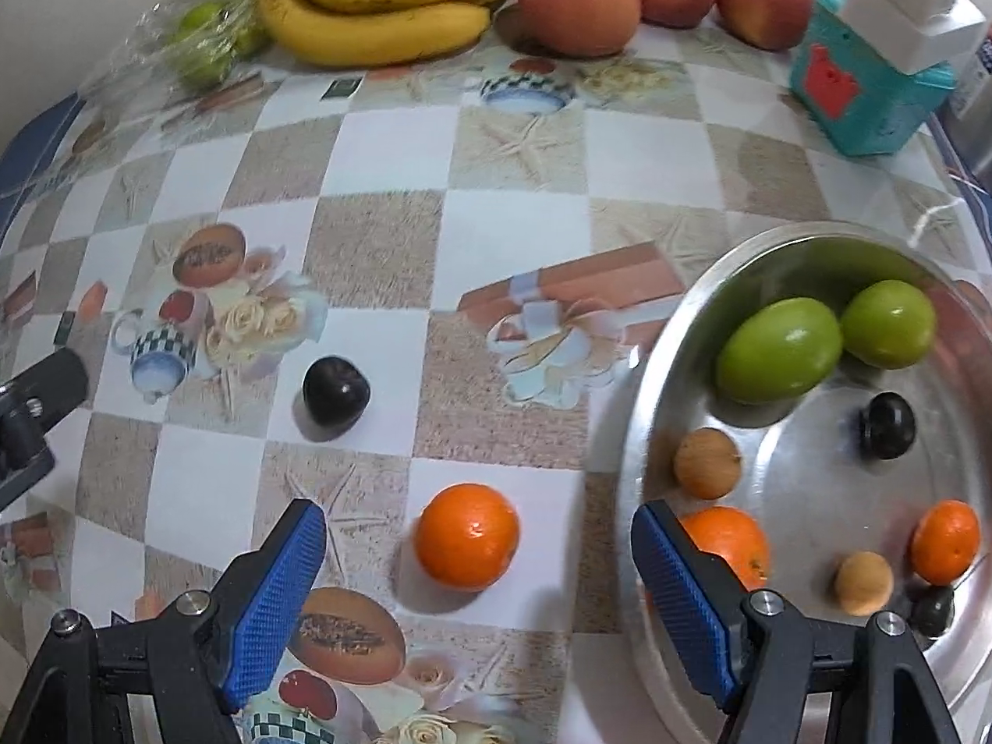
Gust hitting the steel bowl @ <821, 500> on its outward-facing side: would it move right or left in the photo?
Left.
Viewed in portrait after a clockwise quarter-turn, does the steel bowl @ <821, 500> lie toward the bottom or top?
Bottom.
